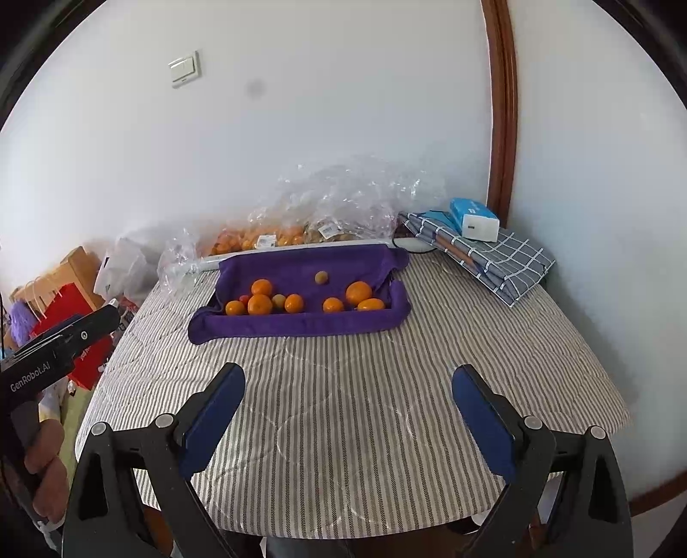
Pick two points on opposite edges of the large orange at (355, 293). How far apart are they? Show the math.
Physical size: about 4.3 cm
Edge pixels: (346, 300), (369, 285)
Apparent size = sqrt((369 - 346)^2 + (300 - 285)^2) = 27 px
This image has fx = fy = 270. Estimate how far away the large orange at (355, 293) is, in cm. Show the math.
Depth = focal length * physical size / apparent size = 270 * 4.3 / 27 = 43.0 cm
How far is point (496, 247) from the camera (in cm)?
51.1
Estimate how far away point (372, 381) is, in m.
0.325
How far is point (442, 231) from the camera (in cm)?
48.9
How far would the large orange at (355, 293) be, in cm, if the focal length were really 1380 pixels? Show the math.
Depth = focal length * physical size / apparent size = 1380 * 4.3 / 27 = 219.8 cm
